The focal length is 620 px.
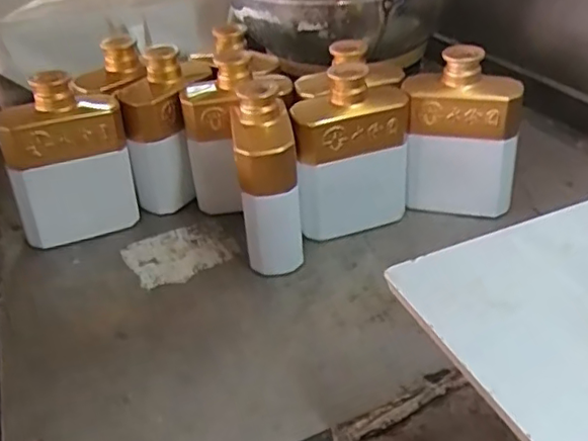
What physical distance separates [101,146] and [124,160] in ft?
0.093

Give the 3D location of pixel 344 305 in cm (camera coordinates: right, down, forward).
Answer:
(4.5, 7.5, 54.1)

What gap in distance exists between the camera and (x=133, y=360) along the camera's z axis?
0.504 metres

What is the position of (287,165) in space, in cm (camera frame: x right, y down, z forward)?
(-0.5, -4.6, 51.3)

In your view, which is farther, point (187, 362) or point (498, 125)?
point (498, 125)

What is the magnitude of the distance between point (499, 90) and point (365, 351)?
26.4cm

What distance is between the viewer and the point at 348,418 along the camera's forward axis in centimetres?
44.0

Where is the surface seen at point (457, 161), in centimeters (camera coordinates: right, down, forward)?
(15.5, -5.6, 57.9)

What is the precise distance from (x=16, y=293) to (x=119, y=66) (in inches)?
9.93

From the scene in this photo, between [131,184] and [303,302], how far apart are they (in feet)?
0.789

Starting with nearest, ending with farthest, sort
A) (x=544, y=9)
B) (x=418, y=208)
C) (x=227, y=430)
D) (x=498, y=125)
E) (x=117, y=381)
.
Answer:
1. (x=227, y=430)
2. (x=117, y=381)
3. (x=498, y=125)
4. (x=418, y=208)
5. (x=544, y=9)

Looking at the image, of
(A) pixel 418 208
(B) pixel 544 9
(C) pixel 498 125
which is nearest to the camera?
(C) pixel 498 125

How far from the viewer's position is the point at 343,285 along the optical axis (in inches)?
21.90

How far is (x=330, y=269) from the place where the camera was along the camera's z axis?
1.879 feet

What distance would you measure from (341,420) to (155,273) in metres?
0.244

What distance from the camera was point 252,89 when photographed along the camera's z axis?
540 millimetres

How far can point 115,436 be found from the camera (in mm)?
440

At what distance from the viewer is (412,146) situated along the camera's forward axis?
573 millimetres

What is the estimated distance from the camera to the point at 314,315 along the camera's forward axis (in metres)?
0.531

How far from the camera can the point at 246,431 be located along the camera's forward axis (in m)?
0.433

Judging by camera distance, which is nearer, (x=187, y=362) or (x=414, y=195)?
(x=187, y=362)

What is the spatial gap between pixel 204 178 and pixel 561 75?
429 mm

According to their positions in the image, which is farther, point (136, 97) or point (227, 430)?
point (136, 97)
